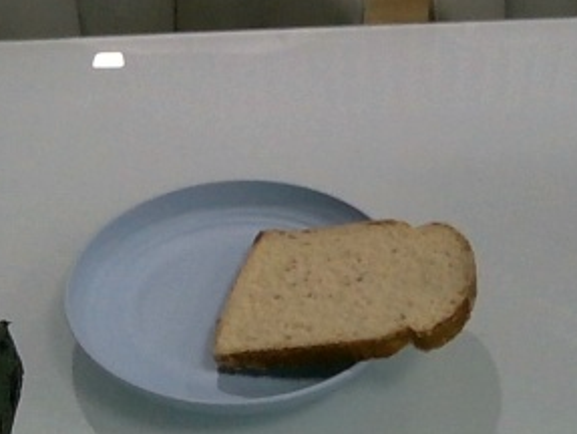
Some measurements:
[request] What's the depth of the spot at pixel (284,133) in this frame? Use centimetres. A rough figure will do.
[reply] Around 67 cm.
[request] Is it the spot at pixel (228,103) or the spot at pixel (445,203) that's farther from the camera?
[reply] The spot at pixel (228,103) lies farther out.
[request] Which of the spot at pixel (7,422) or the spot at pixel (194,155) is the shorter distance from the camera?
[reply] The spot at pixel (7,422) is nearer.
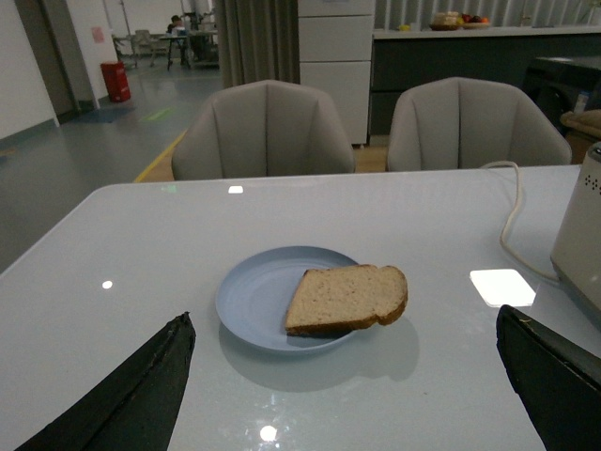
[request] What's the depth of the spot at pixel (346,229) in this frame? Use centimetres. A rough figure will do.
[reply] Around 65 cm.
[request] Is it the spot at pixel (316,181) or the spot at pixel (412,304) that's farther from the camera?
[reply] The spot at pixel (316,181) lies farther out.
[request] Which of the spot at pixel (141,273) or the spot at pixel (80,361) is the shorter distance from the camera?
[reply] The spot at pixel (80,361) is nearer.
